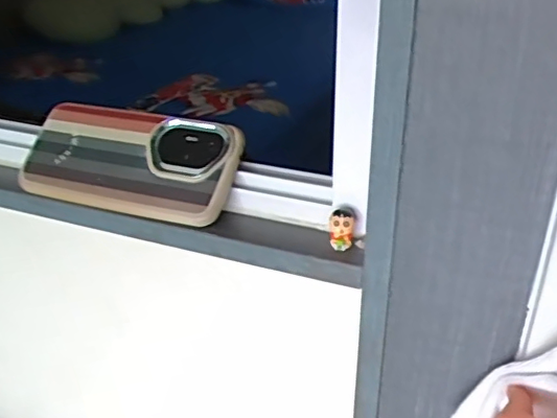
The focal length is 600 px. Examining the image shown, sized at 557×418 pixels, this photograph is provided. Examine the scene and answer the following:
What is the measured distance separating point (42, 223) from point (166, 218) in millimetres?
104

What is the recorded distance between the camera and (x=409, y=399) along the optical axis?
0.399 metres

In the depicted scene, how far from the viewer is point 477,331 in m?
0.357

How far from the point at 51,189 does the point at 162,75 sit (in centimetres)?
119.4

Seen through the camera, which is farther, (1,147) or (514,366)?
(1,147)

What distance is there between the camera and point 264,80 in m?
1.418

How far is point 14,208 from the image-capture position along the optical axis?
0.441m

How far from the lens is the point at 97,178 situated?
0.420m

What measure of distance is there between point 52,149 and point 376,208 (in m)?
0.244

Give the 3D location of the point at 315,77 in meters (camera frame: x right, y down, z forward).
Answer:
(0.091, -0.324, 1.470)

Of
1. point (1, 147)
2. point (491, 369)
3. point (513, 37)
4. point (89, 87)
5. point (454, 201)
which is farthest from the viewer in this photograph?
point (89, 87)

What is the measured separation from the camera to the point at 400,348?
38.2 centimetres

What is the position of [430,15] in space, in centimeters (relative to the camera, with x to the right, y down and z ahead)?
(7.2, -9.2, 28.1)

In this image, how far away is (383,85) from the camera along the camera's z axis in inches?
11.95

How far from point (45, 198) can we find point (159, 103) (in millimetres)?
857

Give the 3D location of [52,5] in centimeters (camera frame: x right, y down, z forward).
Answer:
(-52.7, -47.5, 140.2)

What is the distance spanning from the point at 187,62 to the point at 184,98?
13.60 inches

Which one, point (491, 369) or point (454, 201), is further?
point (491, 369)

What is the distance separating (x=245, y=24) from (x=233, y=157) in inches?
53.52

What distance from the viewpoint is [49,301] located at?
0.486m

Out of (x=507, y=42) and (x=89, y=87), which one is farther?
(x=89, y=87)

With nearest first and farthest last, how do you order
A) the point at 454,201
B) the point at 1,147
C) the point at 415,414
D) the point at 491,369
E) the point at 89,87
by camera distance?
the point at 454,201 → the point at 491,369 → the point at 415,414 → the point at 1,147 → the point at 89,87

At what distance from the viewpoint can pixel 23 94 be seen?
1253 mm
